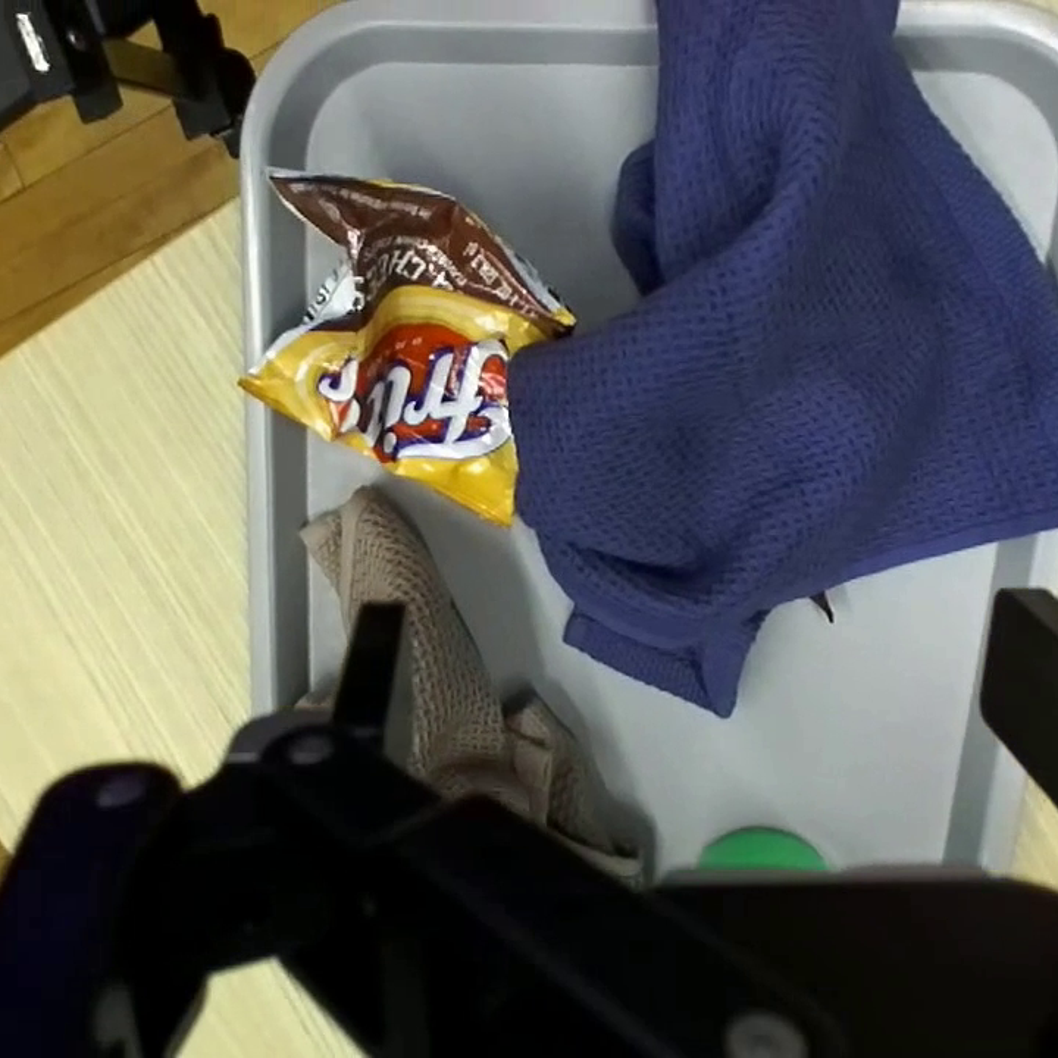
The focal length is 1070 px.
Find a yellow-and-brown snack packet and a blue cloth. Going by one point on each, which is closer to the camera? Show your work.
Yellow-and-brown snack packet: pixel (429, 390), depth ≈ 39.8 cm
Blue cloth: pixel (798, 382), depth ≈ 33.6 cm
Depths: 33.6 < 39.8
Closer: blue cloth
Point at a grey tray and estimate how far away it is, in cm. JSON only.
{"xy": [886, 736], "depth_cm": 41.5}
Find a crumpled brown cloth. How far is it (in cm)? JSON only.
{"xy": [437, 648], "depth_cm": 39.0}
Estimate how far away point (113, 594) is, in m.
0.480
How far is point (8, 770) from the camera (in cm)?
51.8
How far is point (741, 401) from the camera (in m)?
0.330
